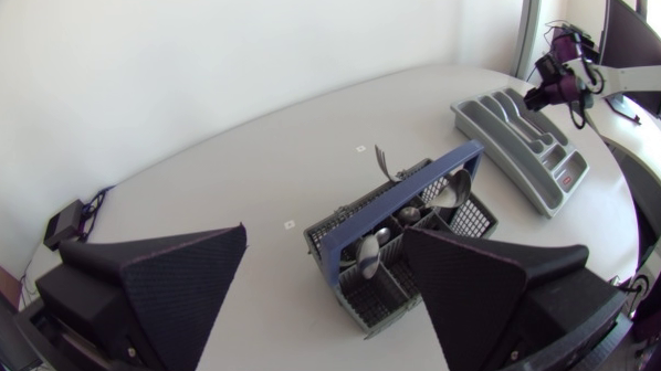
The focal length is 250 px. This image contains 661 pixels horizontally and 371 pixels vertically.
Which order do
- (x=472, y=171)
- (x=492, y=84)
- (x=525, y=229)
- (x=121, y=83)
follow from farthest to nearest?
(x=492, y=84) > (x=121, y=83) > (x=525, y=229) > (x=472, y=171)

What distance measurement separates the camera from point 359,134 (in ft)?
1.948

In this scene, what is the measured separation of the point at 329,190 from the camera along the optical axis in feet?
1.631

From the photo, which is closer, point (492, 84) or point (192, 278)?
point (192, 278)

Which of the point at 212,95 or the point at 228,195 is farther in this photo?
the point at 212,95

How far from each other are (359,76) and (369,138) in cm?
29.1

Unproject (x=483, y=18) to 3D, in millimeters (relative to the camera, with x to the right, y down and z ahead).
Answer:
(659, -689, 734)

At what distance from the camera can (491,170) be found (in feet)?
1.550

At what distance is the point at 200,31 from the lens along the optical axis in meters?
0.459

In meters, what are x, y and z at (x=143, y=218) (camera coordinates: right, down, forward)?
(-0.474, 0.092, 0.505)

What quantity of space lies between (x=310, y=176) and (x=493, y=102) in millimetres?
522

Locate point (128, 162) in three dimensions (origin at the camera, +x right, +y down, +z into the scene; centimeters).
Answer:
(-62.1, -5.8, 58.8)

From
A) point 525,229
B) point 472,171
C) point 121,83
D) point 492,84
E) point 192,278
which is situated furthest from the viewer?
point 492,84

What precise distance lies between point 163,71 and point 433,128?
0.700m

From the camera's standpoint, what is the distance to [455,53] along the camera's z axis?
82.7 cm

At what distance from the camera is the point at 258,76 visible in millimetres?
616

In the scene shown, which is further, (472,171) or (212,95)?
(212,95)

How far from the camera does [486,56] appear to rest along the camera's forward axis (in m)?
0.902

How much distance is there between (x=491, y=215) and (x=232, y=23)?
0.657 m

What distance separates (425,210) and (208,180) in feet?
1.596

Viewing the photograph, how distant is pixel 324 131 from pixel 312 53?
0.238m

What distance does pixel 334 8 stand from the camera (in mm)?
554

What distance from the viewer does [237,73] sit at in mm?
582
